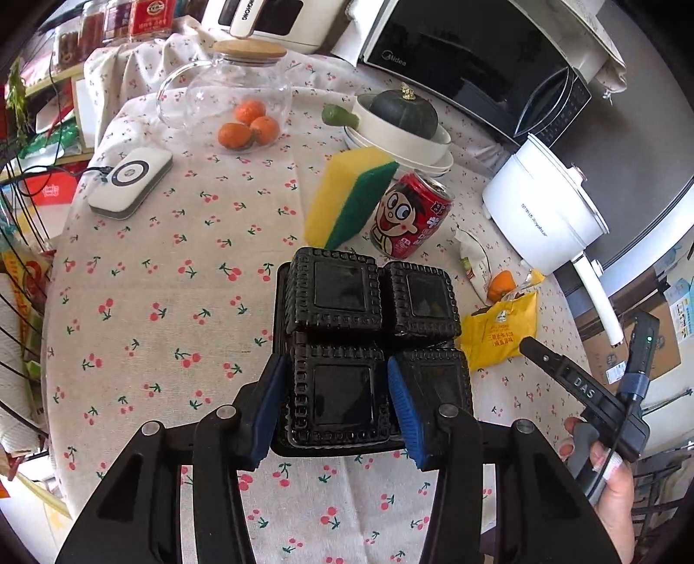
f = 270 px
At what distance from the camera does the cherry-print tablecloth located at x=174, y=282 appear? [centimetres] 17.1
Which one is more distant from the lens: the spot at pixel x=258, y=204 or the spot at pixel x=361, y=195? spot at pixel x=258, y=204
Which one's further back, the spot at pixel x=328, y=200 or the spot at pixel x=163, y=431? spot at pixel x=328, y=200
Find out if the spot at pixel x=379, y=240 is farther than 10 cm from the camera yep
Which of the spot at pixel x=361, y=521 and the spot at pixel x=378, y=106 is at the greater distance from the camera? spot at pixel x=378, y=106
